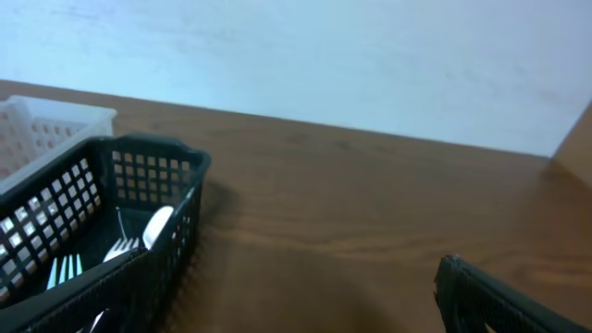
Sideways move to line up with the white basket at x=46, y=125, please. [millimetres] No need to be exact. Tell me briefly. From here, 292 mm to the left.
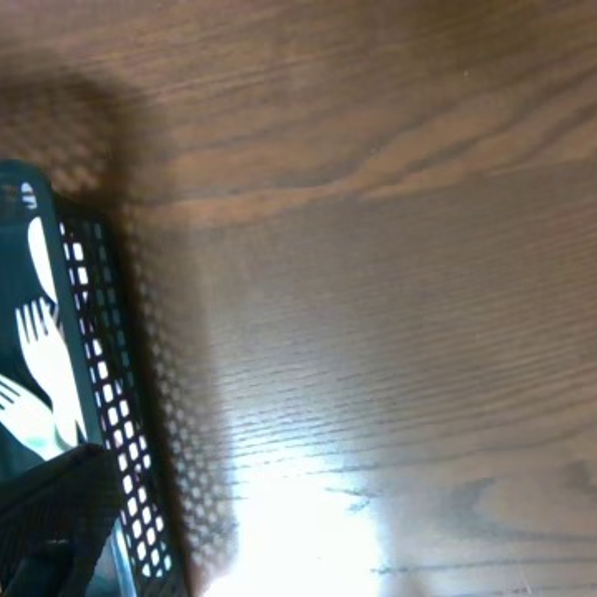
Sideways move to line up with the white plastic fork at x=7, y=398, please. [millimetres] No need to be exact. Tell me briefly. From here, 210 mm to the left.
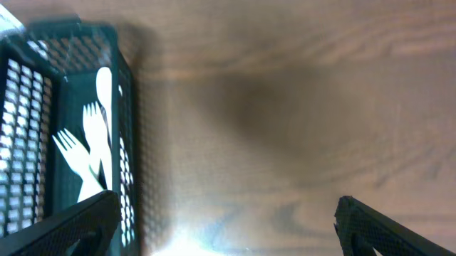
Sideways move to line up with the black basket at x=64, y=49, please. [millimetres] No need to be exact. Tell me briefly. From here, 190 mm to the left.
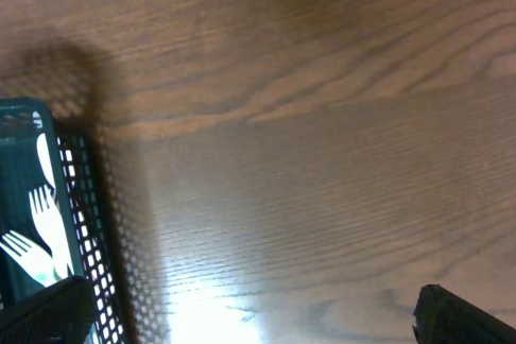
Sideways move to line up with the white plastic fork at x=27, y=253, please. [millimetres] No need to be exact. Tell me briefly. From here, 207 mm to the left.
